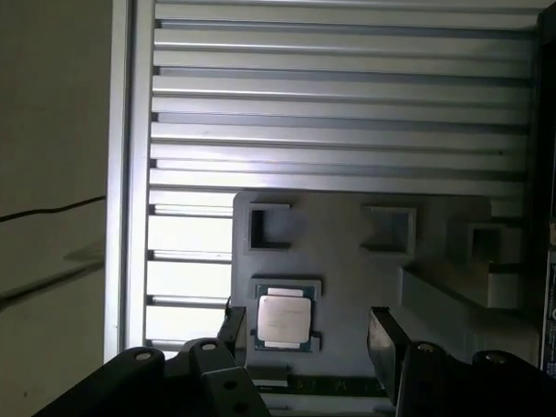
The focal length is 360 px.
Prompt: the depth at the spot at pixel x=312, y=79?
Response: 30.6 cm.

Prompt: Q: distance between the spot at pixel x=231, y=69 and the spot at pixel x=239, y=397?
Response: 27.8 cm.

Prompt: Can you tell how much farther the camera is from the spot at pixel x=133, y=307 than from the spot at pixel x=239, y=397?
Response: 23.3 cm.

Prompt: What's the depth of the spot at pixel x=291, y=42 in this frame?
Response: 30.5 cm.

Prompt: what is distance between the spot at pixel x=133, y=307 and the spot at pixel x=446, y=181
Response: 29.2 cm.

